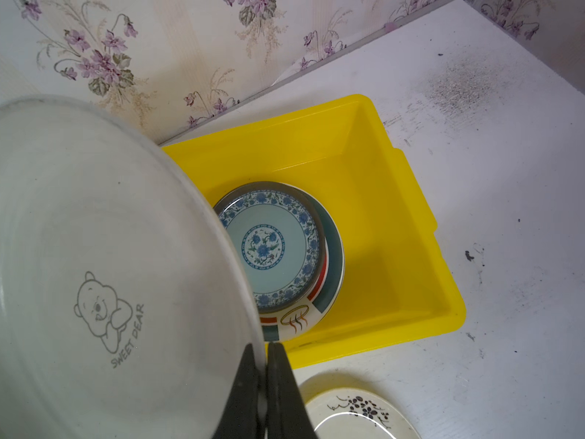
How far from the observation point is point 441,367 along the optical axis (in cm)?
29.9

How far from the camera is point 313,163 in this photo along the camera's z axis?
1.219ft

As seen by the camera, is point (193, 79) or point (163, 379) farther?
point (193, 79)

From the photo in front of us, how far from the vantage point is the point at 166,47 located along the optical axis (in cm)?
33.0

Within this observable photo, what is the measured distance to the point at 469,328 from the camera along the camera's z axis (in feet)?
1.024

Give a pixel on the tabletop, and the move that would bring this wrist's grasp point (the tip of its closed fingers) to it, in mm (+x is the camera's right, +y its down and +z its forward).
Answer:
[488, 228], offset (262, -40, 256)

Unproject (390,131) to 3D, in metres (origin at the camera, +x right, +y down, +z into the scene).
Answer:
(0.148, -0.128, 0.399)

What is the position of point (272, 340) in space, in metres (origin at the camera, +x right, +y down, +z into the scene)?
(-0.023, 0.122, 0.270)

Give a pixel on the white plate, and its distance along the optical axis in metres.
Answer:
[71, 247], 0.118 metres

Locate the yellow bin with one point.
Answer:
(413, 197)

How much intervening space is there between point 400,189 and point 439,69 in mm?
304

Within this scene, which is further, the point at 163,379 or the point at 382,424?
the point at 382,424

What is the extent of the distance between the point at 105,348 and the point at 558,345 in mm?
436

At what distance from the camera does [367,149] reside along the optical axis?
30.3cm

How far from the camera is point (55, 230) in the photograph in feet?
0.385

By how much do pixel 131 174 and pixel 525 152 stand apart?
0.492 meters

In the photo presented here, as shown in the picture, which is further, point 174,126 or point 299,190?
point 174,126

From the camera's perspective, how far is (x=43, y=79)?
28.1 centimetres

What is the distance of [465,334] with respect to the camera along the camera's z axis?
31.0 centimetres
